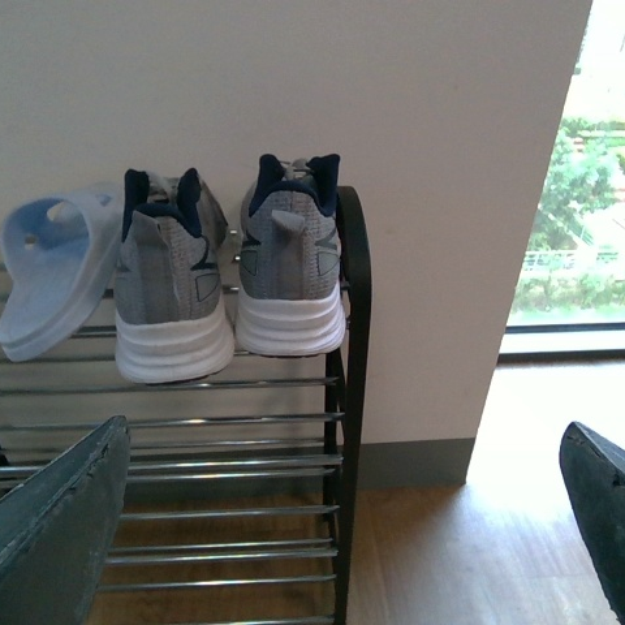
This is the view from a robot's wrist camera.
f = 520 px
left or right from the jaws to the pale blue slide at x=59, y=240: left
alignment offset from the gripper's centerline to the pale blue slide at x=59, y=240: 7.9 inches to the left / 3.2 inches down
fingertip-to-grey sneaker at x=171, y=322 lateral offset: 3.7 inches to the left
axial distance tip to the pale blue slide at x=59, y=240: 12.1 inches
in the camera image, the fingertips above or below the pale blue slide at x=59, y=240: below
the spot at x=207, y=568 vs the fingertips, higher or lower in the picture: lower
